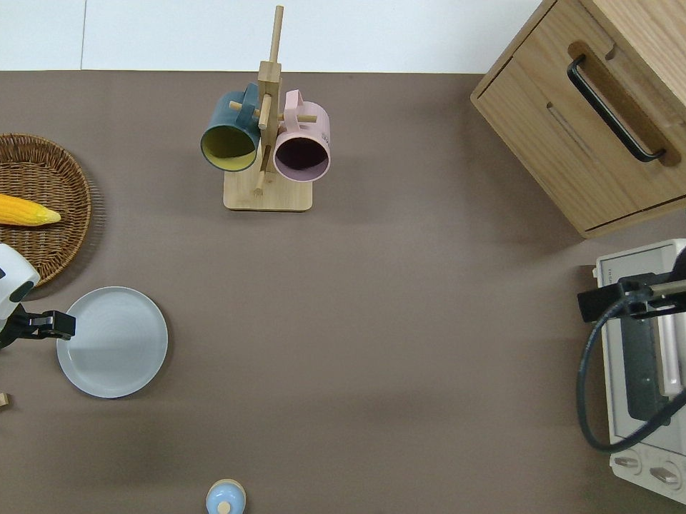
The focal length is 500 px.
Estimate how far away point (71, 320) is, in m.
0.714
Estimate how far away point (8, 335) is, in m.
0.623
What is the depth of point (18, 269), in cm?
59.2
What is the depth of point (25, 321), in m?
0.650
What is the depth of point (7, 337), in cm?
62.2
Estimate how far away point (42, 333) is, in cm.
69.5
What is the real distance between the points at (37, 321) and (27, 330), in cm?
2.1
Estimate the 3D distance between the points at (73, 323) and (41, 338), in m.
0.046
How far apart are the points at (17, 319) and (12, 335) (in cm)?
2.1
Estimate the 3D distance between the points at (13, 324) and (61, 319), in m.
0.072
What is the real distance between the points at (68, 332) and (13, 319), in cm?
8.9
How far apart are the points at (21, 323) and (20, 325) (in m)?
0.004
